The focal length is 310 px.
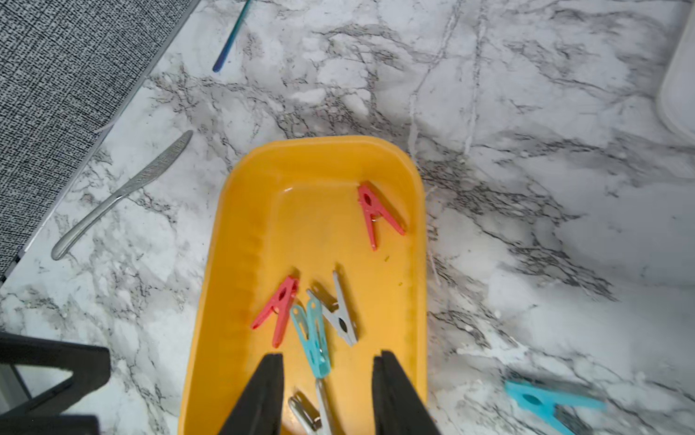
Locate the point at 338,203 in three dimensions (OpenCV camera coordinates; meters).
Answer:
(-0.010, -0.013, 0.296)

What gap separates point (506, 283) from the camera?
25.4cm

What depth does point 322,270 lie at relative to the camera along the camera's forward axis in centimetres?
28.6

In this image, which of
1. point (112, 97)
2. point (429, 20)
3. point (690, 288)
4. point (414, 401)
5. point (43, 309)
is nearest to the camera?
point (414, 401)

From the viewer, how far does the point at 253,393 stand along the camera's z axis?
7.8 centimetres

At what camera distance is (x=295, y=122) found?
333mm

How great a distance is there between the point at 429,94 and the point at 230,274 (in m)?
0.241

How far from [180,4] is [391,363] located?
61.7cm

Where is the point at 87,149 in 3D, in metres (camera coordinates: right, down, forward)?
(-0.416, -0.101, 0.468)

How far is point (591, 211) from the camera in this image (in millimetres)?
251

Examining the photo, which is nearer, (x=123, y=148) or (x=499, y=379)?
(x=499, y=379)

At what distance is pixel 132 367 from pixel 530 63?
1.539 feet

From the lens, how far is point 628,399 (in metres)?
0.223

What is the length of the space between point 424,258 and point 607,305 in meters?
0.139

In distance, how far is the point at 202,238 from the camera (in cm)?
32.6

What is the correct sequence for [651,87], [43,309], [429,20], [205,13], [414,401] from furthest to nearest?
[205,13], [43,309], [429,20], [651,87], [414,401]

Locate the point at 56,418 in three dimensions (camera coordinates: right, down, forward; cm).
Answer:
(-9.4, 6.1, 10.0)

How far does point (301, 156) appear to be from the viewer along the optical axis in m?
0.262

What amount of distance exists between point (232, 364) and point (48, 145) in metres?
0.430

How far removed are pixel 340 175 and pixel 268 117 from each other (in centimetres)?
12.2

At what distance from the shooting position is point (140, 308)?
0.325m

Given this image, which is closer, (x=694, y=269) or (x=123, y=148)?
(x=694, y=269)

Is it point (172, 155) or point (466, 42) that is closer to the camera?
point (466, 42)
